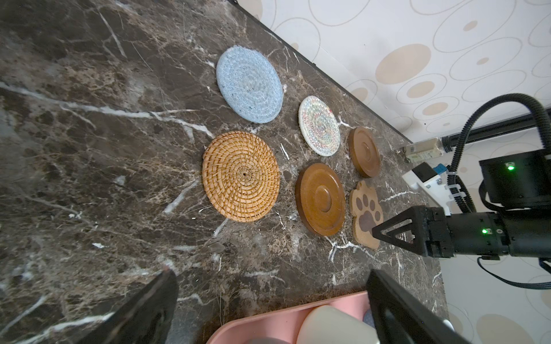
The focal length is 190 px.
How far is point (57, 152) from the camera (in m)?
0.148
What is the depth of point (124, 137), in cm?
17.6
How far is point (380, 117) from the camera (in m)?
0.556
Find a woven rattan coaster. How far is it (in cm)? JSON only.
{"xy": [241, 177], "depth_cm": 23.5}
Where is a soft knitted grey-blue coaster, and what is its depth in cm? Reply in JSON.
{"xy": [250, 83], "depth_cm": 27.0}
